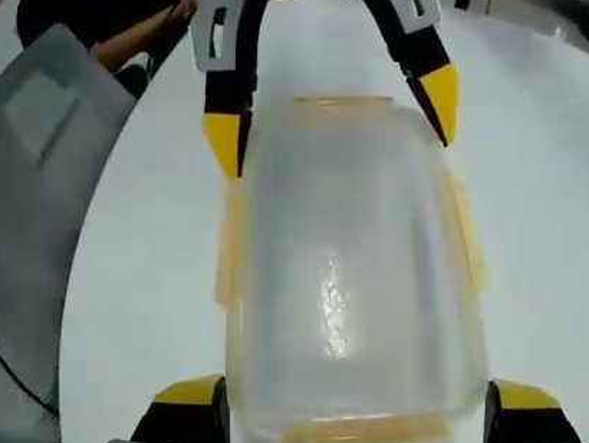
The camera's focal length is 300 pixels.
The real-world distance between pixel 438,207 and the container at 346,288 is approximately 7.6 cm.
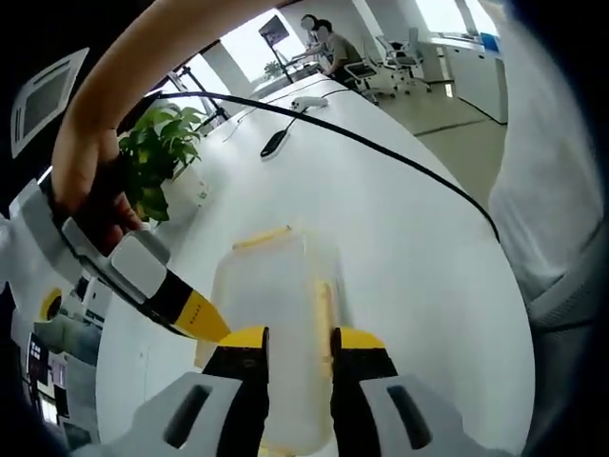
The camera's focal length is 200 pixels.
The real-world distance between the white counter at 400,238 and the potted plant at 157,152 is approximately 48.2 cm.
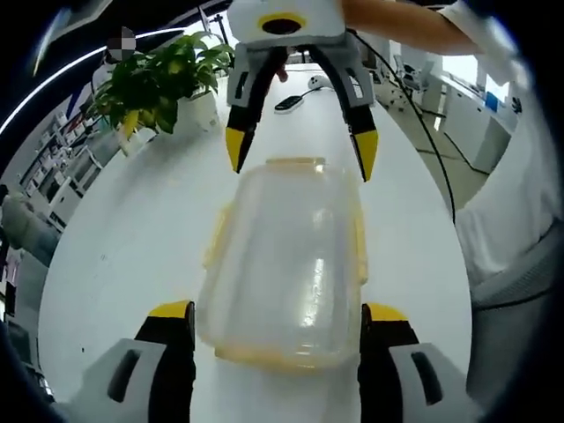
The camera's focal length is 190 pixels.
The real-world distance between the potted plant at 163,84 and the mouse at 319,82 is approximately 51.5 cm.
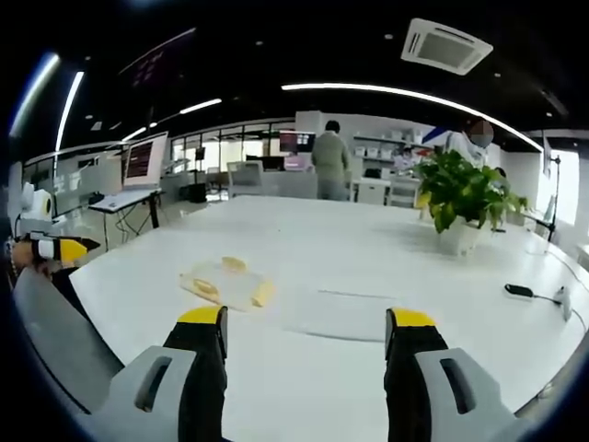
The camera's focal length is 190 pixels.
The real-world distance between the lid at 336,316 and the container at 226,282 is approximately 22.2 cm.
